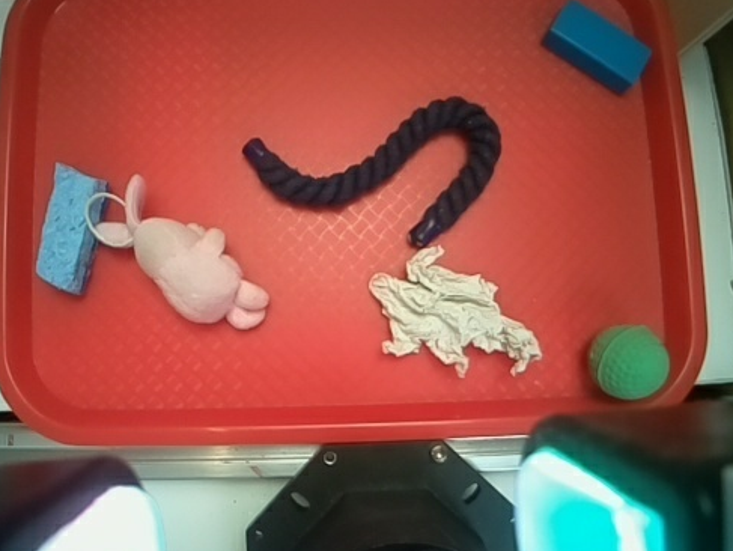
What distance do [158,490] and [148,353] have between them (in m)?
0.080

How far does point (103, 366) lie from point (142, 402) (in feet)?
0.101

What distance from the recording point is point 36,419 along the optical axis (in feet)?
0.832

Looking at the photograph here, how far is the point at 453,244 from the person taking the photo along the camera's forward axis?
0.960ft

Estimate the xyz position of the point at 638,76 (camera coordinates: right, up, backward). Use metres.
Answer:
(0.171, 0.126, -0.315)

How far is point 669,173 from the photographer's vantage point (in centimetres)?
29.8

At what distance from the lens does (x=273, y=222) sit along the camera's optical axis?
289mm

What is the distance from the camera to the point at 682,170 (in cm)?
29.3

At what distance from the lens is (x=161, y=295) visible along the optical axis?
28.0 centimetres

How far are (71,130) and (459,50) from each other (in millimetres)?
240

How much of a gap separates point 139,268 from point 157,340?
0.043 m

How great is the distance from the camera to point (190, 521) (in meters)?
0.270

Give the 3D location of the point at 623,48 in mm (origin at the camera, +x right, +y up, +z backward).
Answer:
(157, 138, -305)

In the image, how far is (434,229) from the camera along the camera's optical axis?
11.27 inches

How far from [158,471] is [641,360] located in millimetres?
279

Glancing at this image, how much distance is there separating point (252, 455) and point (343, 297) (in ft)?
0.344

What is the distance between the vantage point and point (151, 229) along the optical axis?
0.866 feet

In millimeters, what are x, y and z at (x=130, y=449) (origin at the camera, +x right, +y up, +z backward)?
(-135, -99, -269)
